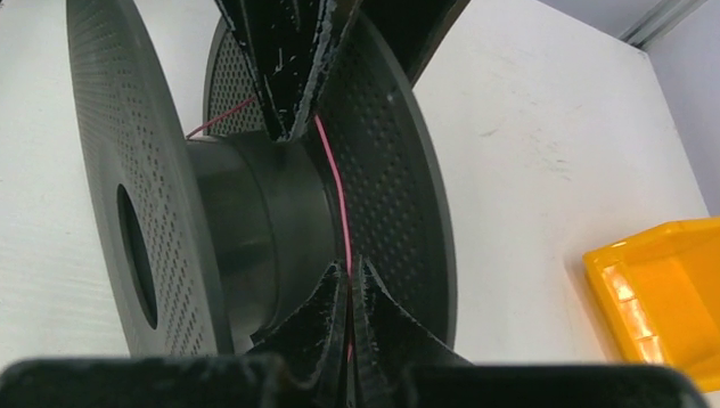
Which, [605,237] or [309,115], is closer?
[309,115]

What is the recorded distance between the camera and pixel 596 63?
62.1cm

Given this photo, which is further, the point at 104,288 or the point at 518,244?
the point at 518,244

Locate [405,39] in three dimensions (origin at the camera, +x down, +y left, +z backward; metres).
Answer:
(-0.054, -0.015, -0.162)

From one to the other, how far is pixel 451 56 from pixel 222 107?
1.080ft

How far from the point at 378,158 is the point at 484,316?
0.251m

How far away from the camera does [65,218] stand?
27.0 centimetres

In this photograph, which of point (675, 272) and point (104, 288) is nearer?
point (104, 288)

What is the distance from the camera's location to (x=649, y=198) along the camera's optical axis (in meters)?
0.527

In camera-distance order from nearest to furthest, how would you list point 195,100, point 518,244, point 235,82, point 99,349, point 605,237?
point 235,82 → point 99,349 → point 195,100 → point 518,244 → point 605,237

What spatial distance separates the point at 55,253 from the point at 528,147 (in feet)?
1.307

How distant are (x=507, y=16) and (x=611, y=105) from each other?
16.3 centimetres

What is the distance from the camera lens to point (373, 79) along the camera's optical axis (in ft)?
0.465

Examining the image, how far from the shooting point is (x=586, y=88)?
580 millimetres

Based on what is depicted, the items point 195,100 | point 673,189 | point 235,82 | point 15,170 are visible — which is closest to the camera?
point 235,82

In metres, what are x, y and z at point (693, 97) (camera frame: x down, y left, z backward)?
(-0.137, -0.430, -0.635)

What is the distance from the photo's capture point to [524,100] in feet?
1.675

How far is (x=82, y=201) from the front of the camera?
278 millimetres

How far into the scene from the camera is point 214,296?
0.354 ft

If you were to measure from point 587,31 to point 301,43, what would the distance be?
643 millimetres

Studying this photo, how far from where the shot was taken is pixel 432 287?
13.5 cm

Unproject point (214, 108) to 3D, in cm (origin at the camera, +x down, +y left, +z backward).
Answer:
(-4.4, 6.8, -23.0)

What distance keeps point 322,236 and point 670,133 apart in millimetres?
612
